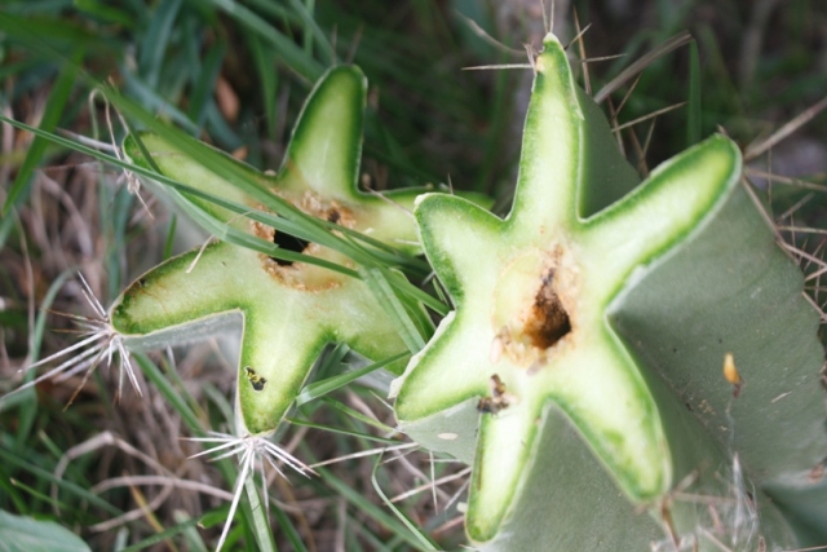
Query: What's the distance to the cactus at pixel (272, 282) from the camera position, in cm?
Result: Looks like 34.1 cm.
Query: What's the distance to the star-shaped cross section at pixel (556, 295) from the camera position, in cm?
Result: Looks like 29.3 cm.
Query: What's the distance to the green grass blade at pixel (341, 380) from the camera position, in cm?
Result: Looks like 34.5 cm.
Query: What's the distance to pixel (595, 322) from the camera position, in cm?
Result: Looks like 28.6 cm.
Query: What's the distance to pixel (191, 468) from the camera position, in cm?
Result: Looks like 46.4 cm.
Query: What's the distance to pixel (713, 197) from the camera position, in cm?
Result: Looks like 27.2 cm.
